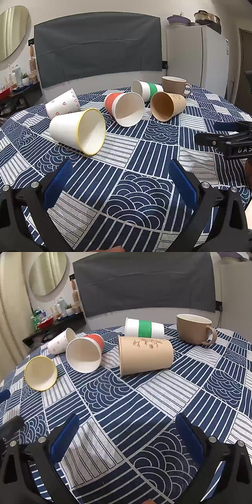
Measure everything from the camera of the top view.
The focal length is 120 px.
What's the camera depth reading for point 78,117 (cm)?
16 cm

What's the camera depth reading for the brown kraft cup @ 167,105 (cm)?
30 cm

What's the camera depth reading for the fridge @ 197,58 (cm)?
71 cm

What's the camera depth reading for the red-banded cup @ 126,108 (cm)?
26 cm

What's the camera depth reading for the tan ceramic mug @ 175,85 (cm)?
39 cm

